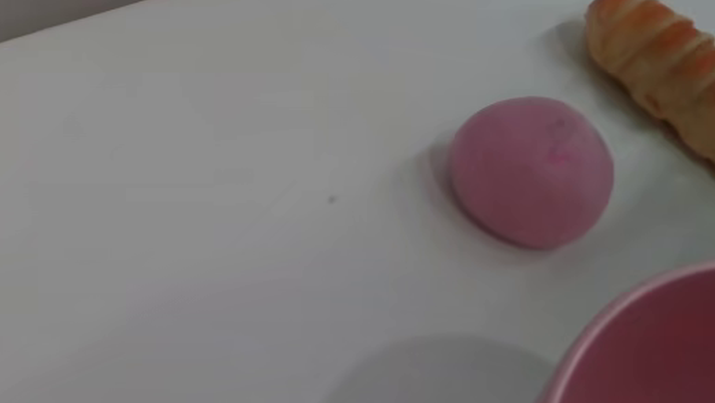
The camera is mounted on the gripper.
The width across the small solid pink dome @ (533, 172) works out to 6.4 cm.
Looking through the camera, the small solid pink dome @ (533, 172) is about 32.5 cm away.
